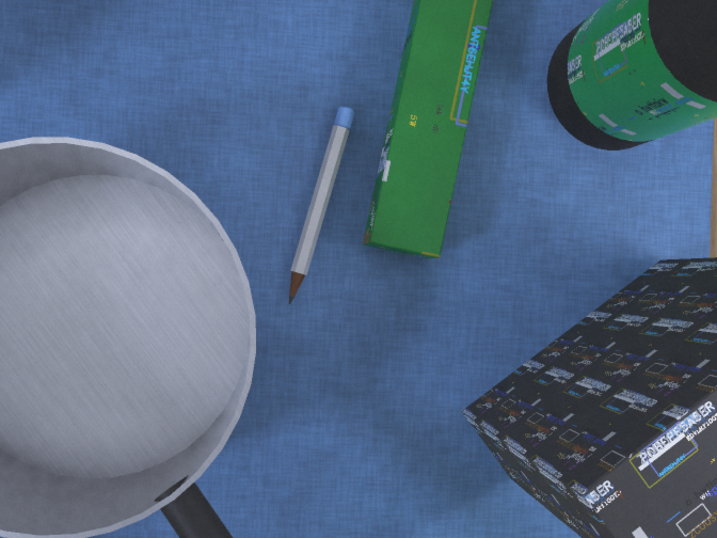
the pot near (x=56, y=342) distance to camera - 545 millimetres
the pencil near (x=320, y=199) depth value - 557 millimetres
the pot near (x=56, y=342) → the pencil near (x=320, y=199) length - 186 millimetres
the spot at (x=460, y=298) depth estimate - 575 millimetres
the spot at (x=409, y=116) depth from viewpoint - 533 millimetres
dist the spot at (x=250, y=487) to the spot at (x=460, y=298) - 180 millimetres
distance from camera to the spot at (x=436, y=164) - 535 millimetres
